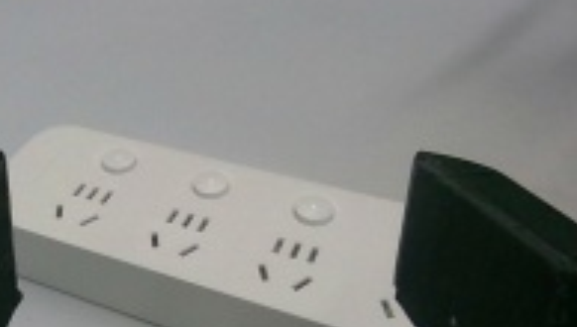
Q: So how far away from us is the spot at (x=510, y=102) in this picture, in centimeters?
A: approx. 37.8 centimeters
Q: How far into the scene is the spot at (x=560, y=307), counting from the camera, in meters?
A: approx. 0.081 meters
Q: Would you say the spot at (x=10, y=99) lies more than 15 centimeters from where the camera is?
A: yes
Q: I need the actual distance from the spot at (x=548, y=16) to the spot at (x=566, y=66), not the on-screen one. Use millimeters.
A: approx. 63 millimeters
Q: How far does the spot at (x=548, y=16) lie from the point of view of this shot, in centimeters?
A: approx. 45.9 centimeters
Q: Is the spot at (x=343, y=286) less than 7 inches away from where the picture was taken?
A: no
